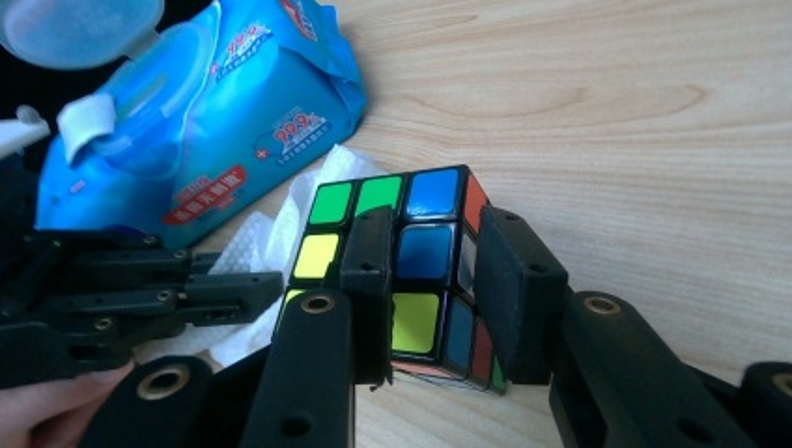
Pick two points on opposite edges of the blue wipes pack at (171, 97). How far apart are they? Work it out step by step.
Physical size ≈ 13.0 cm
Endpoints: (131, 38), (244, 204)
Size in the image = √((244 - 131)² + (204 - 38)²) = 201 px
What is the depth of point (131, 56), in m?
0.262
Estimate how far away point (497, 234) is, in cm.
8.8
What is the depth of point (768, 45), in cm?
14.4
